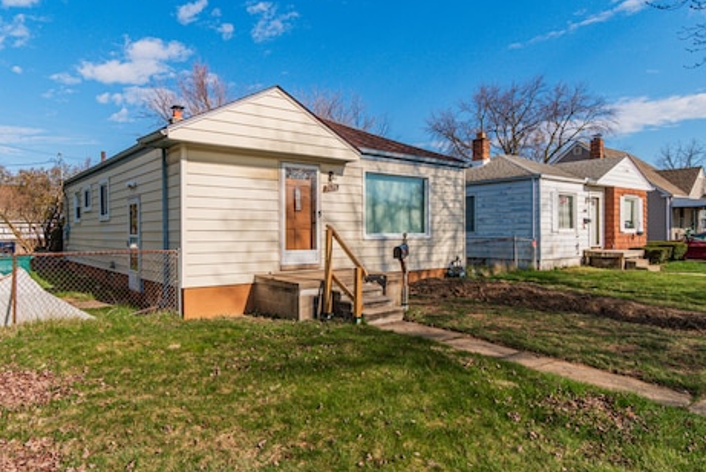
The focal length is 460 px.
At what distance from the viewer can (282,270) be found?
347 inches

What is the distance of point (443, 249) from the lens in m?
12.3

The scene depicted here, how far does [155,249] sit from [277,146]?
9.99 feet

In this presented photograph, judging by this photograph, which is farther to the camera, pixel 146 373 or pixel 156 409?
pixel 146 373

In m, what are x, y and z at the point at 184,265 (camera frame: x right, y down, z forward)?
(-2.82, 0.50, 7.46)

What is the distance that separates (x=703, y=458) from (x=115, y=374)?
515 centimetres

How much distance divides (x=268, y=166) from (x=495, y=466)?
6.61 meters

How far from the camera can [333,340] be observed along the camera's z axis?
6.13 metres

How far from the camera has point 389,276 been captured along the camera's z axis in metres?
8.69

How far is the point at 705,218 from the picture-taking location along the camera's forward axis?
32.0m

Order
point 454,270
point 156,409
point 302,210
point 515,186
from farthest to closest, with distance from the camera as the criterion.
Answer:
1. point 515,186
2. point 454,270
3. point 302,210
4. point 156,409

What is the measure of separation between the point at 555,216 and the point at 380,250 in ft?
28.1

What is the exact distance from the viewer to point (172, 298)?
7698mm

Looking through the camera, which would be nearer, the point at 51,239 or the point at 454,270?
the point at 454,270

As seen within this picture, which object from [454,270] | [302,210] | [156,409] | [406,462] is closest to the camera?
[406,462]

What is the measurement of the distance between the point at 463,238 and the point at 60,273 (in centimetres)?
1321

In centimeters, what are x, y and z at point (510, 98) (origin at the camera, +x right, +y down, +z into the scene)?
(1286, -1131, 3943)

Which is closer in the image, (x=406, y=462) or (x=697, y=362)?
(x=406, y=462)

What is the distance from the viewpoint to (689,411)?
422 centimetres

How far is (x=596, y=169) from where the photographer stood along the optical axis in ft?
64.0

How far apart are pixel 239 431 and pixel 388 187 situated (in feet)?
26.6

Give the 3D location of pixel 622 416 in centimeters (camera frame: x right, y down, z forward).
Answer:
(226, 152, 408)

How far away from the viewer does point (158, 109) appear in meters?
28.7
